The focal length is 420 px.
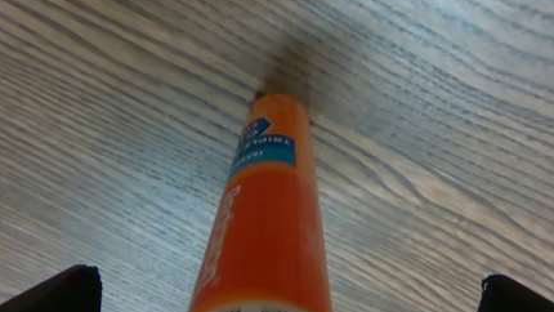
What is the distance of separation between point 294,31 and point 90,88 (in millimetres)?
89

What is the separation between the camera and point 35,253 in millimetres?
213

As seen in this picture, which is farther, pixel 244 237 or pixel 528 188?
pixel 528 188

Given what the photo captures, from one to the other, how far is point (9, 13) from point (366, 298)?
0.207 metres

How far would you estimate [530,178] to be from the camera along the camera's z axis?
187mm

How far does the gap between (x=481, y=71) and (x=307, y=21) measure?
0.075m

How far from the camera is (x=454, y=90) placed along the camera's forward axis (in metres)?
0.172

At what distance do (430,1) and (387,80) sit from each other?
0.034m

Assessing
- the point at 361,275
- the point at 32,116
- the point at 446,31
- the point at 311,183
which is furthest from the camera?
the point at 361,275

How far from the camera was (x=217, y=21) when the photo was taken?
16.5cm

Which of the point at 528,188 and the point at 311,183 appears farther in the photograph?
the point at 528,188

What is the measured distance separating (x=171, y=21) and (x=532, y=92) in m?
0.152

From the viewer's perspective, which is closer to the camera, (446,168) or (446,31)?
(446,31)

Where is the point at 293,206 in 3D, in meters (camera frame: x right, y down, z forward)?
(0.004, 0.012, 0.099)

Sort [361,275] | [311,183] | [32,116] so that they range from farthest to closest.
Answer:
[361,275] → [32,116] → [311,183]

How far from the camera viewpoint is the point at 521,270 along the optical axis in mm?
207

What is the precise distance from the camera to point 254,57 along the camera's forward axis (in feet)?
0.557

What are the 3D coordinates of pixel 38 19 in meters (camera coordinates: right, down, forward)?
(-0.095, -0.054, 0.167)

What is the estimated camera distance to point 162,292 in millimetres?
219

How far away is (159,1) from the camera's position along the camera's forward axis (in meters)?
0.162

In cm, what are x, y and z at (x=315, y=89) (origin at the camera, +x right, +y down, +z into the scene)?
(1.6, -2.8, 17.4)

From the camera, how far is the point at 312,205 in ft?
0.350
